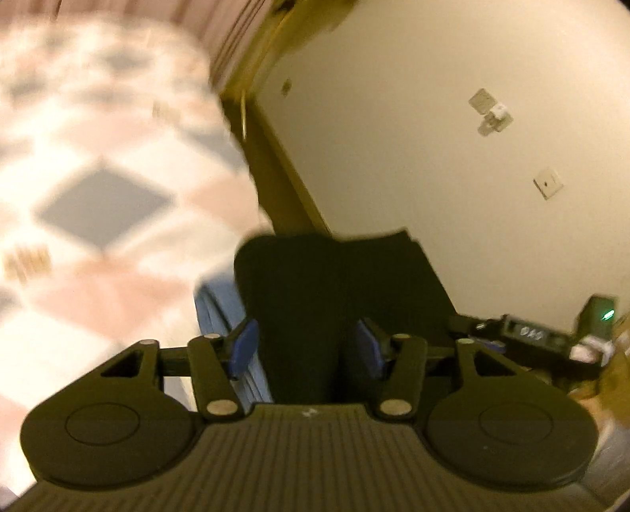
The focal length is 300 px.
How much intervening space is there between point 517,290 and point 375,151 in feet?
2.826

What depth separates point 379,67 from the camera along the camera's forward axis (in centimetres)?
118.8

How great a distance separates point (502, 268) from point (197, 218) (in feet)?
3.385

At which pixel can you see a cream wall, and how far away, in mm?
[415, 116], 1117 mm

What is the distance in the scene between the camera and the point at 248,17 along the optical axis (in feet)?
4.040

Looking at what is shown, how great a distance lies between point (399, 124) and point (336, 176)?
429mm

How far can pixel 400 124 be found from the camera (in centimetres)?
117.6

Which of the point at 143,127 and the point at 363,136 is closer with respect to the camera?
the point at 143,127

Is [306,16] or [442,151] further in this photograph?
[306,16]

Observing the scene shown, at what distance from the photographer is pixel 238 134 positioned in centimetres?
165.5

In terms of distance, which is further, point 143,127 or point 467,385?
point 143,127

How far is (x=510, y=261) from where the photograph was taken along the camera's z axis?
3.038 feet

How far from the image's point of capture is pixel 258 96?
73.49 inches

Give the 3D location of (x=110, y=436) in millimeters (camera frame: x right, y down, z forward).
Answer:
(-43, 38, 42)

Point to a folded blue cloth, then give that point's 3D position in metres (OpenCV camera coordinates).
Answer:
(220, 315), at (-0.075, 0.048, 0.226)

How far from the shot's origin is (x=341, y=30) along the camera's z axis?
1.294 meters

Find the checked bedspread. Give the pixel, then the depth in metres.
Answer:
(101, 188), 0.332 metres

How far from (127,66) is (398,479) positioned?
0.883 meters

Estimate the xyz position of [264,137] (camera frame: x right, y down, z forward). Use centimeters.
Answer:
(-33.4, -77.8, 182.4)

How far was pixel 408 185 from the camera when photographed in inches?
47.17
